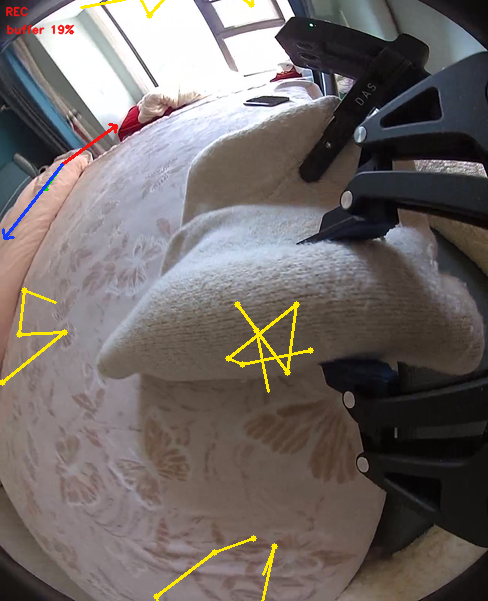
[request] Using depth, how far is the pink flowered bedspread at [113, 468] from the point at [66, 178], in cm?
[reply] It comes to 144.6 centimeters.
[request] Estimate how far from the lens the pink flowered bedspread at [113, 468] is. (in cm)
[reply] I'd say 18.2 centimeters.
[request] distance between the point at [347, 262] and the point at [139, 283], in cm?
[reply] The distance is about 27.4 centimeters.
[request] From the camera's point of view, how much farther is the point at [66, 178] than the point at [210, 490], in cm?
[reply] That's about 74.9 centimeters.
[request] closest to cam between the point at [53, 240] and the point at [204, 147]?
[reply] It's the point at [204, 147].
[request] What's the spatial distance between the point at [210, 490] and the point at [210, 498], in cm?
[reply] They're about 0.8 centimeters apart.
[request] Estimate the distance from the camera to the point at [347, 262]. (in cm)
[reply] Looks like 8.6 centimeters.
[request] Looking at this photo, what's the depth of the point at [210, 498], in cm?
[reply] 14.3 centimeters.
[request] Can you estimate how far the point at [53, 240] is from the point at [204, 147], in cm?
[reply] The distance is about 65.3 centimeters.
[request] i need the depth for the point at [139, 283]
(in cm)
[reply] I'd say 29.0 centimeters.
